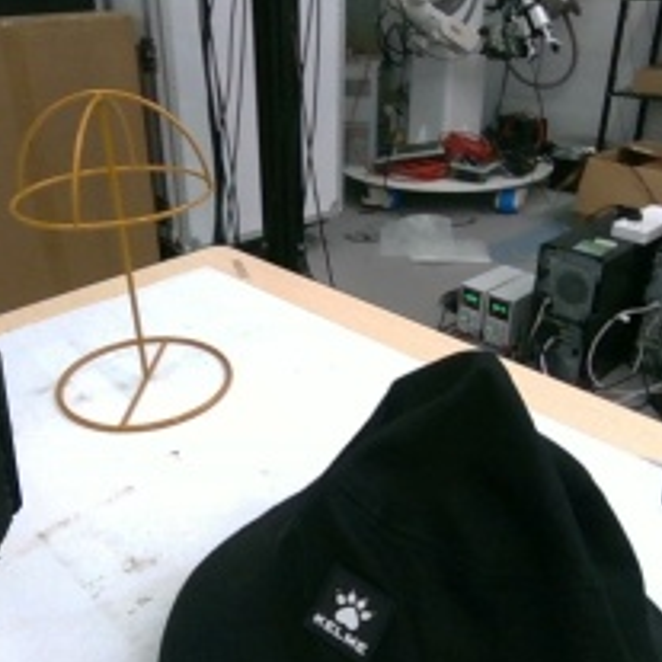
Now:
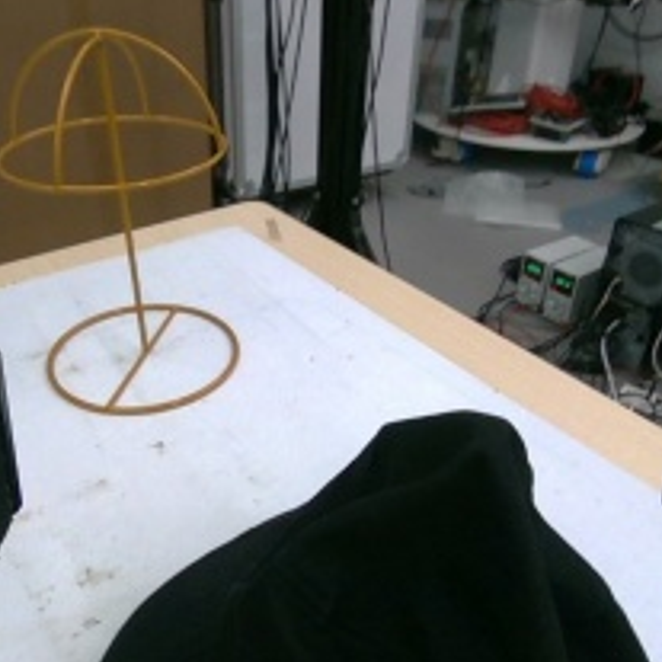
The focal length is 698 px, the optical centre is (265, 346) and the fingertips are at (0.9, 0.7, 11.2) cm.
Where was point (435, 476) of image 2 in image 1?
[452, 390]
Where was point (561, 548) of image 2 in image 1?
[550, 446]
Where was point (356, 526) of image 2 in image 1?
[393, 440]
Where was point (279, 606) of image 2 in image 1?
[338, 510]
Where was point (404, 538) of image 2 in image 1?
[433, 443]
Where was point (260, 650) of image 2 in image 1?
[325, 550]
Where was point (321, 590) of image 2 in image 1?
[371, 496]
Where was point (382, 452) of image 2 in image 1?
[394, 400]
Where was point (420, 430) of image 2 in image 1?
[426, 373]
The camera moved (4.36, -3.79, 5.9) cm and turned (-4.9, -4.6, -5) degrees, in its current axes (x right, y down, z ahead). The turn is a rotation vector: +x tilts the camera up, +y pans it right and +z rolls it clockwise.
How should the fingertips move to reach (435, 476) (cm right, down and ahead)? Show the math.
Same point in image 1: (452, 390)
Lens distortion: small
With the camera's turn undone = (452, 390) rotated by (4.9, 4.6, 5) degrees = (511, 350)
Disparity in y = 350 - 476 = -126 px
Pixels from centre = 350 - 346 = 4 px
Depth = (focal length × move down - pixels from centre × move ahead) / disparity = (698 × (-3.79) - 4 × 5.9) / (-126) = (-2645.42 - 23.6) / (-126) = -2669.02 / (-126) = 21.2 cm
Right of the camera = (x - centre x) × depth / focal length = (435 - 265) × 21.2 / 698 = 5.2 cm
Down from the camera = (y - centre y) × depth / focal length = (476 - 346) × 21.2 / 698 = 3.9 cm
From the fingertips = (right, down, depth) - fingertips = (5.2, 3.9, 21.2) - (0.9, 0.7, 11.2) = (4.3, 3.2, 10.0) cm
Is that point where the fingertips would close? no
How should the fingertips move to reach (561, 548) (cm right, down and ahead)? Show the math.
Same point in image 1: (550, 446)
Lens distortion: small
With the camera's turn undone = (550, 446) rotated by (4.9, 4.6, 5) degrees = (607, 416)
Disparity in y = 416 - 548 = -132 px
Pixels from centre = 416 - 346 = 70 px
Depth = (focal length × move down - pixels from centre × move ahead) / disparity = (698 × (-3.79) - 70 × 5.9) / (-132) = (-2645.42 - 413) / (-132) = -3058.42 / (-132) = 23.2 cm
Right of the camera = (x - centre x) × depth / focal length = (561 - 265) × 23.2 / 698 = 9.8 cm
Down from the camera = (y - centre y) × depth / focal length = (548 - 346) × 23.2 / 698 = 6.7 cm
From the fingertips = (right, down, depth) - fingertips = (9.8, 6.7, 23.2) - (0.9, 0.7, 11.2) = (8.9, 6.0, 12.0) cm
Is that point where the fingertips would close? no
